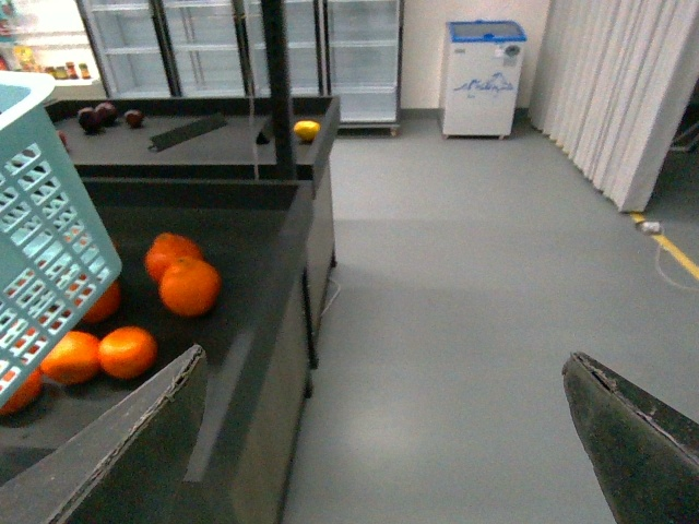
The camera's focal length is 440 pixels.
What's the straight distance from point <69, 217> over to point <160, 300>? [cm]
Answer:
Close to 40.2 cm.
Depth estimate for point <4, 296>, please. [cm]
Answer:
Around 32.1 cm.
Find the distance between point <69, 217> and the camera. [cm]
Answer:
Its depth is about 36.6 cm.
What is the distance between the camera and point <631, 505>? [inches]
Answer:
Estimated at 3.1 in.
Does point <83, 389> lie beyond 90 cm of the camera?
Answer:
No.
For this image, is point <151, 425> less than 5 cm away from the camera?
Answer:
No.
